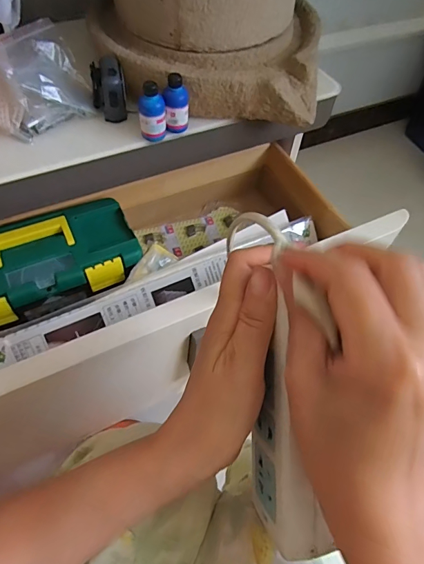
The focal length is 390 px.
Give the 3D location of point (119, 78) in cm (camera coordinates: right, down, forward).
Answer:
(-10.2, -22.3, 43.0)

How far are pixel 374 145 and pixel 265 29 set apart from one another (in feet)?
2.888

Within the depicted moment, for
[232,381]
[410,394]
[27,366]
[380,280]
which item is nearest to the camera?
[410,394]

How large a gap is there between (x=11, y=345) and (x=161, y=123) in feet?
0.994

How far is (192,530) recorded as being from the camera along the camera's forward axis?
0.835 feet

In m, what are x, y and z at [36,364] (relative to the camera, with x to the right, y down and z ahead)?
(-0.160, 0.075, 0.358)

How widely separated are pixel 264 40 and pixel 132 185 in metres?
0.259

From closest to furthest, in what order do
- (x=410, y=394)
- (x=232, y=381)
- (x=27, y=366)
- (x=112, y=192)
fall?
(x=410, y=394)
(x=232, y=381)
(x=27, y=366)
(x=112, y=192)

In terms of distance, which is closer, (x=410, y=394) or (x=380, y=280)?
(x=410, y=394)

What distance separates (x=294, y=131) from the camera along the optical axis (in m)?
0.605

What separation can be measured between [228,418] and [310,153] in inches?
47.27

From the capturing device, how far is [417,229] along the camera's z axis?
119.4cm

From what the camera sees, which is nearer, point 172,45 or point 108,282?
point 172,45

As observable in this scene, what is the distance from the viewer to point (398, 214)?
1.610 feet

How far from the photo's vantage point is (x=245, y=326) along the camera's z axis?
21.2 centimetres

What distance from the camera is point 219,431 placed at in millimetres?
200

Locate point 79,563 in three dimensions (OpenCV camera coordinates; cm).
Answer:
(-8.1, 17.2, 23.9)

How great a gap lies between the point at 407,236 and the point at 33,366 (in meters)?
1.169

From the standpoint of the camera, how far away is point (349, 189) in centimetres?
125.0

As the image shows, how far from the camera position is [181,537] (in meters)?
0.250

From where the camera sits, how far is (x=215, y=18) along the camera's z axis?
1.360 ft

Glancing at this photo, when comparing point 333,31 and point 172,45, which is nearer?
point 172,45

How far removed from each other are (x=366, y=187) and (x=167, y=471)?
1.210 metres
